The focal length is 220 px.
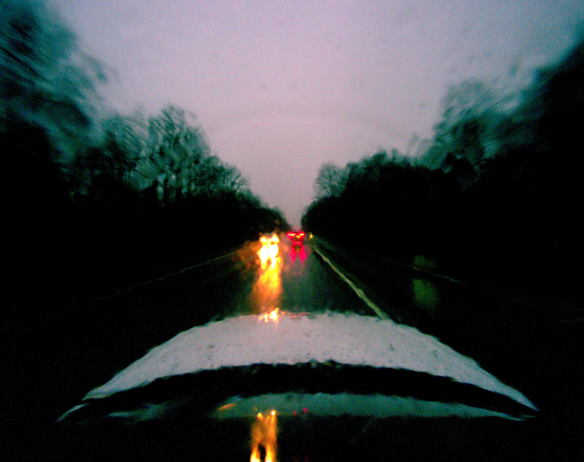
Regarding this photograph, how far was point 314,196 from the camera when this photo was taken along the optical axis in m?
48.6

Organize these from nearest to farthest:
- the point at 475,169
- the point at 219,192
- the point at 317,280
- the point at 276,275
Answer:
the point at 317,280
the point at 276,275
the point at 475,169
the point at 219,192

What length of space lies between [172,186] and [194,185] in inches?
187

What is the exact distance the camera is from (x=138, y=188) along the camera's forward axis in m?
13.8

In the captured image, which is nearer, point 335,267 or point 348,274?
point 348,274

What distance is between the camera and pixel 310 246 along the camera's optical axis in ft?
83.4

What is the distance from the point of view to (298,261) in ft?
83.7

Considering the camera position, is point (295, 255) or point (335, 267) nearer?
point (335, 267)

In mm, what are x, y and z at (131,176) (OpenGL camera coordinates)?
(-10398, 3301, -13796)

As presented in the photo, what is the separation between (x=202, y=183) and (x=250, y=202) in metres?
21.2

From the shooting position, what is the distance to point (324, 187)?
46.5 m

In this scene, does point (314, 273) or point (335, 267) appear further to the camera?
point (335, 267)

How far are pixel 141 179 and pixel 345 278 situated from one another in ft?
44.1

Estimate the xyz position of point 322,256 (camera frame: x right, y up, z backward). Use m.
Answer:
(1.60, -1.55, -13.06)

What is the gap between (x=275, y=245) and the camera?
28.4 meters

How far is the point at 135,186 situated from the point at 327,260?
12573 mm

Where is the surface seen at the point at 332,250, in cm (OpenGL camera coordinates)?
(285, -161, -1698)

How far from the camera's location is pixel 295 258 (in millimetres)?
25392

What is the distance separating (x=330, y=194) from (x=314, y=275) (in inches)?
1659

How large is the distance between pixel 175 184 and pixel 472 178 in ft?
89.2

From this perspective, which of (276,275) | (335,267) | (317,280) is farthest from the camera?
(335,267)

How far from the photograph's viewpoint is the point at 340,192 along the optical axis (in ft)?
123

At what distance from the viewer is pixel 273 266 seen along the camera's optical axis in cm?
924
